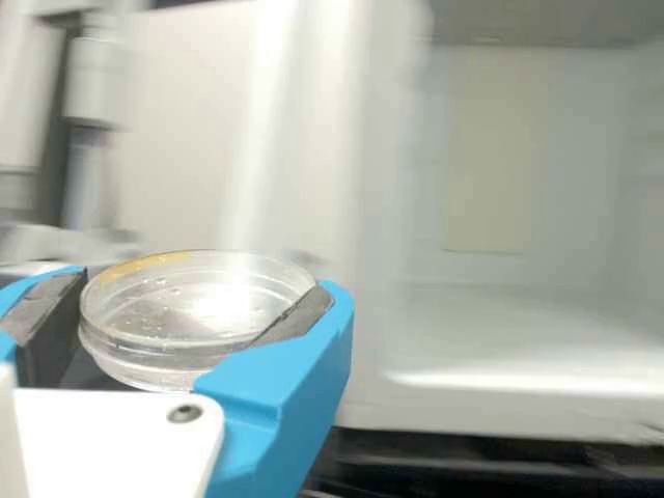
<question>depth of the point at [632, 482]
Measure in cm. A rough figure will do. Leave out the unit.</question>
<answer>29</answer>
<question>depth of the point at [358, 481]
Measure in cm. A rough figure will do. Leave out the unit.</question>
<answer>30</answer>
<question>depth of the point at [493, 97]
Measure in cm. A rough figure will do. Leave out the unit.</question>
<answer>52</answer>
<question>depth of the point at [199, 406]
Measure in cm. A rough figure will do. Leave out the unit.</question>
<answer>7</answer>
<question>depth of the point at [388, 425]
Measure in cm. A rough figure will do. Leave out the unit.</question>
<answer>30</answer>
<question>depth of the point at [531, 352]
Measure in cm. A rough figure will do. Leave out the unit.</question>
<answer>35</answer>
